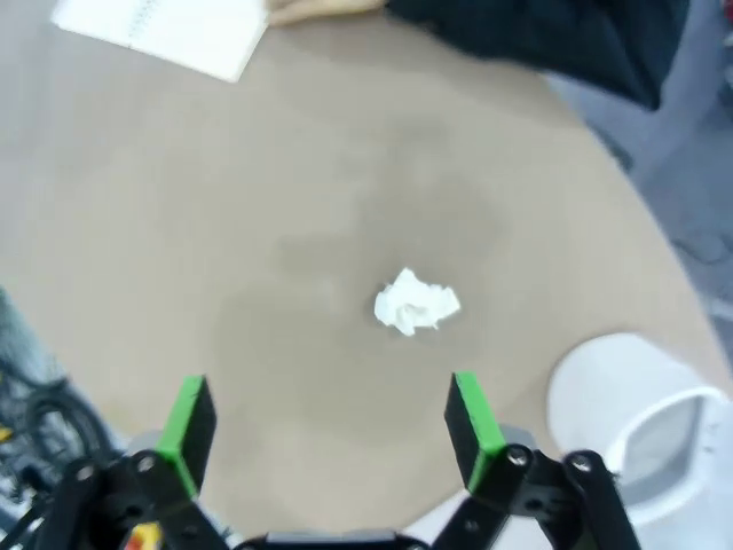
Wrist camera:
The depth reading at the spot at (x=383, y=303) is 353 mm.
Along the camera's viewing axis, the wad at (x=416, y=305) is 353 mm out.
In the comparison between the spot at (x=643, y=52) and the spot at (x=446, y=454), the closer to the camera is the spot at (x=643, y=52).
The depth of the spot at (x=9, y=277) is 389 mm.
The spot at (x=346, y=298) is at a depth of 372 mm.
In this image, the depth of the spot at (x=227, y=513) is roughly 442 mm.
